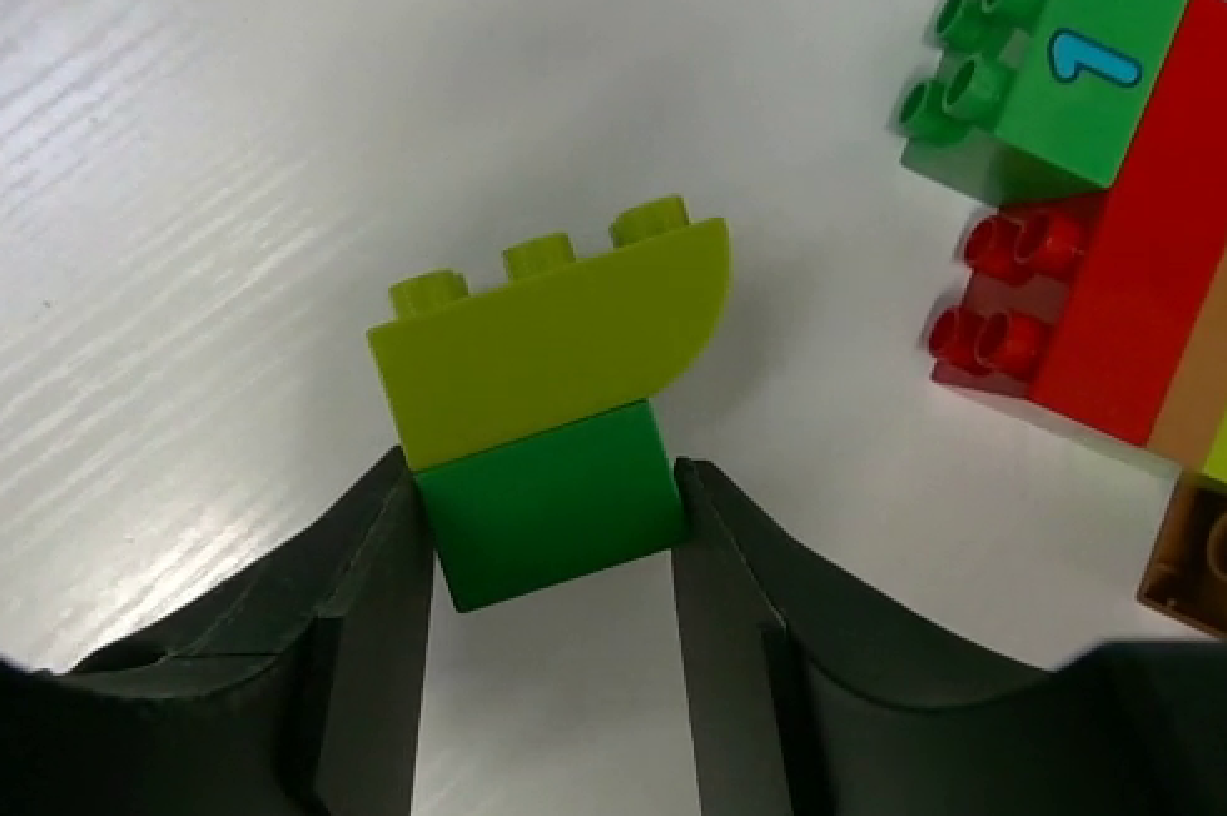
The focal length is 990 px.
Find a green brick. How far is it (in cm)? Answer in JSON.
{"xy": [1035, 98], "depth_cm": 13.7}
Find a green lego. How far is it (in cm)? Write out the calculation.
Location: (567, 501)
Edges: (437, 544), (668, 470)
Apparent size = √((668 - 437)² + (544 - 470)²) = 243 px
Real size ≈ 3.0 cm
Depth = focal length × real size / apparent size = 990 × 3.0 / 243 = 12.2 cm
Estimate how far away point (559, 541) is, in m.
0.12
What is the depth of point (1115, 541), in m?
0.17
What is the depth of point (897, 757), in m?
0.05
